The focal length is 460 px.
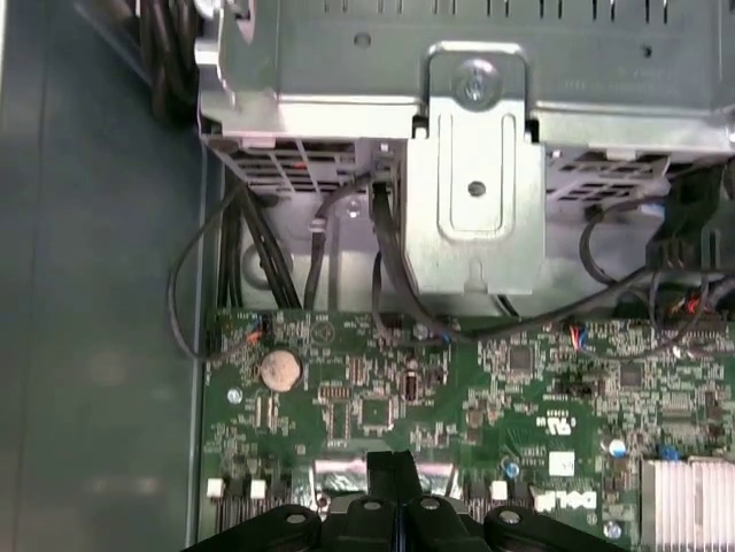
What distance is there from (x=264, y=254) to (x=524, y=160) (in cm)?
14.2

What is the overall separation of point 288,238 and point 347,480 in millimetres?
131

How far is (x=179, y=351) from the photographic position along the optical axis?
209 mm

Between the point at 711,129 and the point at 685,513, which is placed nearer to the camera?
the point at 711,129

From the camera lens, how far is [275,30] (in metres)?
0.153

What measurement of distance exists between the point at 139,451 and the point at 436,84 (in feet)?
0.574

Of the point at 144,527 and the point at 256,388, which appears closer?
the point at 144,527

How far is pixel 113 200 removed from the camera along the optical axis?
15.1 centimetres

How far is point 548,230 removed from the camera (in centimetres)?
25.2

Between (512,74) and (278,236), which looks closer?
(512,74)

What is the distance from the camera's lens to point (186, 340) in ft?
0.712

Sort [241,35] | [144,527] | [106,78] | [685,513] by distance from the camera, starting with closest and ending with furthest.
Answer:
[241,35]
[106,78]
[144,527]
[685,513]

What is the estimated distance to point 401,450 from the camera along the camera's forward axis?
23.2 centimetres

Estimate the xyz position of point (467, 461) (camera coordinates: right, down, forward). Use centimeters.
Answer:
(5.3, 9.2, 23.2)

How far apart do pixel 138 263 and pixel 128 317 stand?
21 mm

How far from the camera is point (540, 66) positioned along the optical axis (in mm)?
159

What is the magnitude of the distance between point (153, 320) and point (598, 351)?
21.4cm

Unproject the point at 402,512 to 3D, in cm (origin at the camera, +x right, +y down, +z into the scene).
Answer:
(0.9, 5.6, 11.0)

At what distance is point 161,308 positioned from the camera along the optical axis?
189mm

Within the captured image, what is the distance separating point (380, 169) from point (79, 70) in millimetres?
107

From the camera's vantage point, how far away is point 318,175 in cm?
21.1

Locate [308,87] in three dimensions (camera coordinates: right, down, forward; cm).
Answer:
(-2.0, -6.7, 15.7)

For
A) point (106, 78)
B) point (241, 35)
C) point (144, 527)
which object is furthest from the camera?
point (144, 527)
